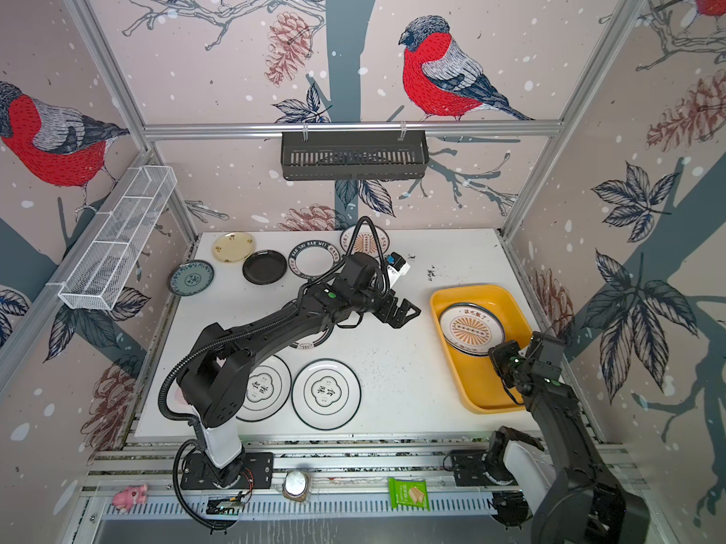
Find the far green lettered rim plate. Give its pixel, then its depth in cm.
(309, 259), 114.1 cm
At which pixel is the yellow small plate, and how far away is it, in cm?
(229, 246), 118.6 cm
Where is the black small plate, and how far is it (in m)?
(262, 267), 1.114 m
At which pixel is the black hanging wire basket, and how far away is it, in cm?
(304, 156), 95.5 cm
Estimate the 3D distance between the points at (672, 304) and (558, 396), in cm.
31.0
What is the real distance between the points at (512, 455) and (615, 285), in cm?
47.3
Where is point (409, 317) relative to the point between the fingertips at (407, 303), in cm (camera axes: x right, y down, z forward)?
-0.8, 2.3, -5.9
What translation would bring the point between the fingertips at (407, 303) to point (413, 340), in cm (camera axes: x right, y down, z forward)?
5.2, 12.4, 15.1
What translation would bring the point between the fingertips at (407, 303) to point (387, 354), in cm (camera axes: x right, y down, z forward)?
-2.8, 15.9, 12.5
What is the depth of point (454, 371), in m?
0.83
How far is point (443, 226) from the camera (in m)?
1.25
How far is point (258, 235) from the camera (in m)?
1.23
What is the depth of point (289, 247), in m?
1.19
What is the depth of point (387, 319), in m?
0.71
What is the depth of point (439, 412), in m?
0.83
